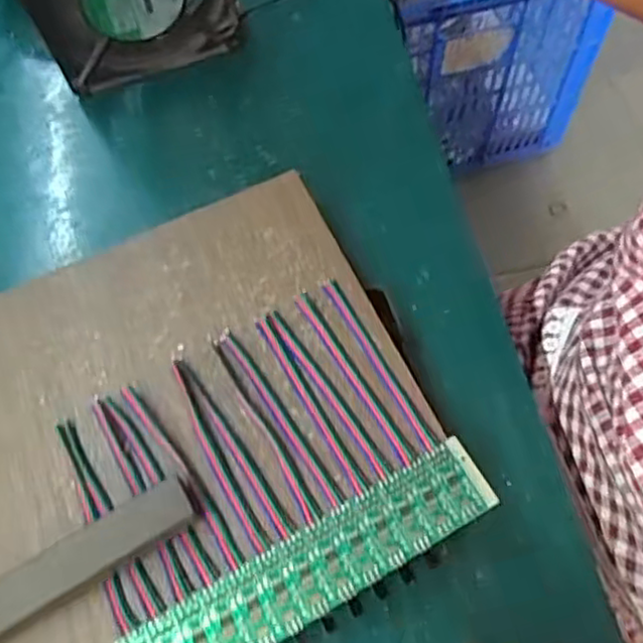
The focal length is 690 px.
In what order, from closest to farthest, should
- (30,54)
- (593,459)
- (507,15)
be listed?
(593,459), (30,54), (507,15)

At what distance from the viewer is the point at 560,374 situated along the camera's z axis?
39.2 centimetres

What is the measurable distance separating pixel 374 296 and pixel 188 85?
0.219 metres

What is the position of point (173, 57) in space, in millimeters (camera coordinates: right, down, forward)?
(-99, -177, 457)

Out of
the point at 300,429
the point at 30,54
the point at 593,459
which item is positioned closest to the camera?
the point at 300,429

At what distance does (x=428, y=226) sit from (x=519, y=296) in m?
0.179

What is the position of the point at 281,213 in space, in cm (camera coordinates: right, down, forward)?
(-2.1, -5.8, 36.8)

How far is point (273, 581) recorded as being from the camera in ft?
0.950

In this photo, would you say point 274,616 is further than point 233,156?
No

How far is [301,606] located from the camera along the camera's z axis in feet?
0.933

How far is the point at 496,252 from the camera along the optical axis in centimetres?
115.8

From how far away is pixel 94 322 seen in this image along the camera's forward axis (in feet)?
1.136

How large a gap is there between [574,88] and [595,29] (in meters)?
0.121

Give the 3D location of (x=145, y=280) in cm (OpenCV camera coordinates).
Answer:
(-9.0, -2.1, 35.5)

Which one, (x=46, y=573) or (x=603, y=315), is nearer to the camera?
(x=46, y=573)

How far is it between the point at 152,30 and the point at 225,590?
0.333 meters

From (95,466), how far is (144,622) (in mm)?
70

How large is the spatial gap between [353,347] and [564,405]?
130 mm

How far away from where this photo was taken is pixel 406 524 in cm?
29.5

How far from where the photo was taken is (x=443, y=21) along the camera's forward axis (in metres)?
0.915

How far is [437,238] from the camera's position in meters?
0.400

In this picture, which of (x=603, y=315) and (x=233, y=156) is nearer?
(x=603, y=315)

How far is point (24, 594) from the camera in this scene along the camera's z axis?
0.280 m
